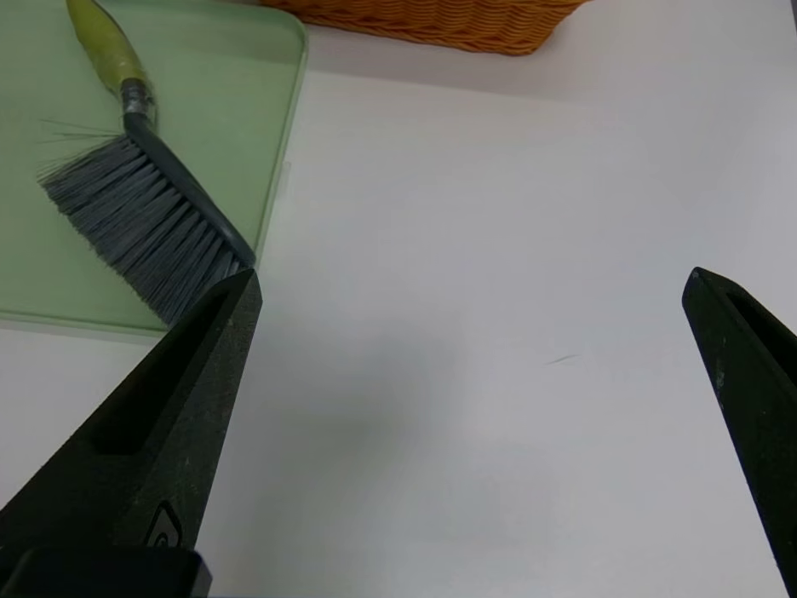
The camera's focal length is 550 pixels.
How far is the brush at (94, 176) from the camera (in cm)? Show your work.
True size ≈ 7.0 cm
Edge pixels: (54, 201), (159, 138)
Size in the image = sqrt((159 - 54)^2 + (201 - 138)^2) = 122 px
Depth = focal length * true size / size in the image = 550 * 7.0 / 122 = 31.6 cm
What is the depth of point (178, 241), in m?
0.30
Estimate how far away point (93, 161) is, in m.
0.34
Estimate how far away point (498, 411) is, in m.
0.34
